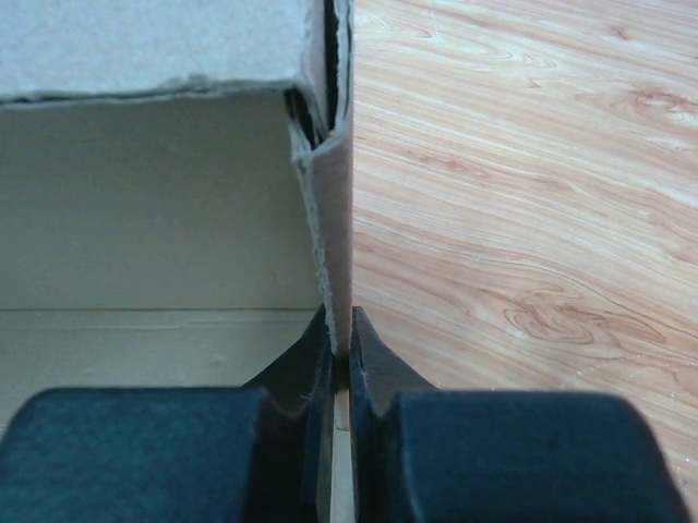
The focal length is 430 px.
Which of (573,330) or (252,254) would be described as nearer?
(252,254)

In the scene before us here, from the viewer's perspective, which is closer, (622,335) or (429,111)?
(622,335)

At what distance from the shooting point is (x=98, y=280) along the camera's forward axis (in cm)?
20.0

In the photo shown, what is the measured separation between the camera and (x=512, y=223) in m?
0.250

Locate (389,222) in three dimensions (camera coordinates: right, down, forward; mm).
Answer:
(26, -21, 251)

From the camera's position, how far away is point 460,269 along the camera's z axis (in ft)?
0.779

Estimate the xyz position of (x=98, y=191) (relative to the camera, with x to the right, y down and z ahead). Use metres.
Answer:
(-0.086, -0.023, 0.146)

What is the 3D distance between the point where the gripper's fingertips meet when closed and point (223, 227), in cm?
5.4

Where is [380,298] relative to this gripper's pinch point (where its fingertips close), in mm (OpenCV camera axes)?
(25, 2, 81)

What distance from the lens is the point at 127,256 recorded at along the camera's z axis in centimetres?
18.2

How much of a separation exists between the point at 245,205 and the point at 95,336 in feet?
0.435

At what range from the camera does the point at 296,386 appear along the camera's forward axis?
0.263ft

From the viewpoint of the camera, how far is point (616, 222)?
0.820 feet

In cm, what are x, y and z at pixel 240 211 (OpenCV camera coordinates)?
(-3.9, -1.7, 15.6)

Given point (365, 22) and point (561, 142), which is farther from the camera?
point (365, 22)

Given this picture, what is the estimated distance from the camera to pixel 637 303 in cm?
22.8

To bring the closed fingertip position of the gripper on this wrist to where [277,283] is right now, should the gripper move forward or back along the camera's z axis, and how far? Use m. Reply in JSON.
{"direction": "forward", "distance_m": 0.054}

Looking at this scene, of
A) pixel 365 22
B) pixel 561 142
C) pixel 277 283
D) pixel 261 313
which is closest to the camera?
pixel 277 283

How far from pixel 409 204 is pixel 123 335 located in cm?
17.5

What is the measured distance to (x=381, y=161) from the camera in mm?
270

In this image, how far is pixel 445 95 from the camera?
29.6 cm

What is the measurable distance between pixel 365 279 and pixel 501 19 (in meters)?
0.249

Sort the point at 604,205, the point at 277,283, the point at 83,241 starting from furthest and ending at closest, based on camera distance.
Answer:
the point at 604,205, the point at 277,283, the point at 83,241

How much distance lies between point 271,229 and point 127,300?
104mm

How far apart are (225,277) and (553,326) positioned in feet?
0.557

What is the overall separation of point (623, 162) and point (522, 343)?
0.145 metres

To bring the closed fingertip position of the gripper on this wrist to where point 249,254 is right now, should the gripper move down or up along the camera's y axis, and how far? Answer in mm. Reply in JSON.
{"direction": "up", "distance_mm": 21}
